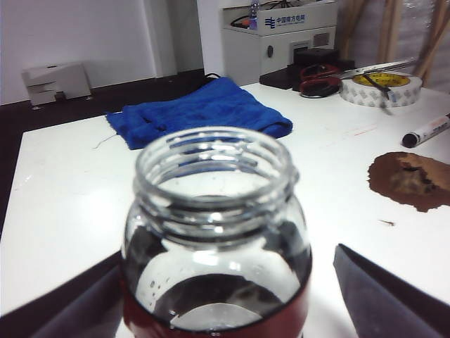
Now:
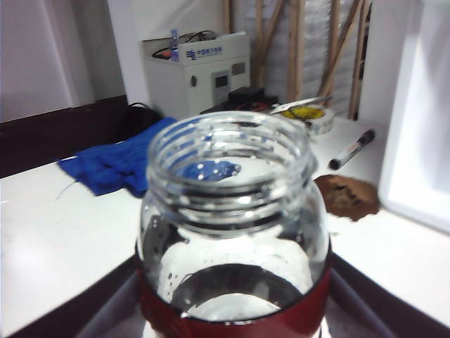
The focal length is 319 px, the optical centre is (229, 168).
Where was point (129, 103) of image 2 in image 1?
[205, 73]
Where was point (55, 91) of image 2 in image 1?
[142, 61]
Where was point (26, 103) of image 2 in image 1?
[116, 71]
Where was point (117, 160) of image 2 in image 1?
[157, 115]
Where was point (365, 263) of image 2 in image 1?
[427, 266]
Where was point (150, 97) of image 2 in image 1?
[225, 68]
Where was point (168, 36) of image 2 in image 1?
[249, 3]
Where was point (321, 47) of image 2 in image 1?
[423, 18]
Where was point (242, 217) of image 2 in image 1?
moved
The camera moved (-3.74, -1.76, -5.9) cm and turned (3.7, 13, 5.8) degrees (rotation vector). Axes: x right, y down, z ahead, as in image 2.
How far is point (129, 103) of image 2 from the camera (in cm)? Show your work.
Match in image 1: (205, 73)
Lens distortion: small
Corrected for the turn = (205, 73) rotated by (-3.7, -13, -5.8) degrees = (122, 98)
Shift in x = 122 - 129 = -7 px, too small to triangulate
Estimated depth ~ 246.5 cm
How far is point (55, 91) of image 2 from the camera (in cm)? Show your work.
Match in image 1: (142, 61)
Lens distortion: small
Corrected for the turn = (142, 61) rotated by (-3.7, -13, -5.8) degrees = (50, 88)
Shift in x = 50 - 55 = -5 px, too small to triangulate
Estimated depth ~ 359.1 cm
